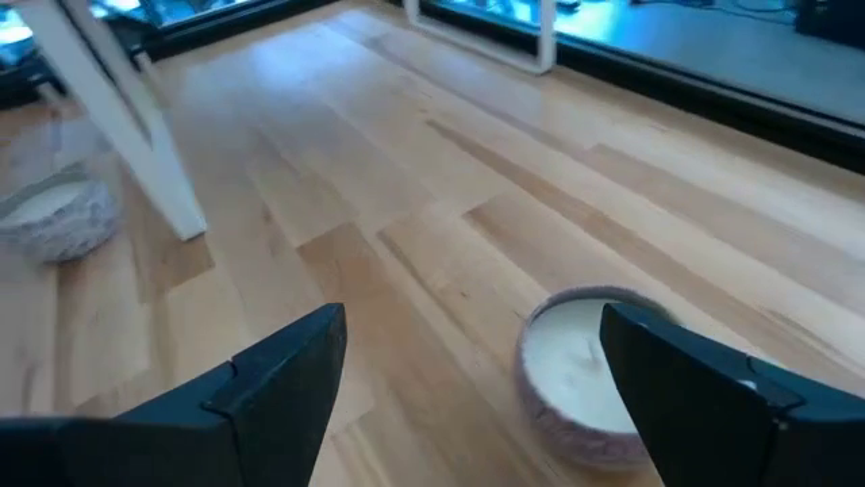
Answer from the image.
Compared with the jaws, is the patterned holder at <61, 236> on the left or the right?
[A] right
[B] left
Answer: [B]
Tell me how far the end effector's fingertips are from the round candle cup at <565, 386>.
[A] 4 in
[B] 8 in
[C] 2 in
Answer: [C]
find the forward offset of the patterned holder at <61, 236> from the fingertips along the tool axis
[A] 6 in
[B] 13 in
[C] 3 in
Answer: [A]
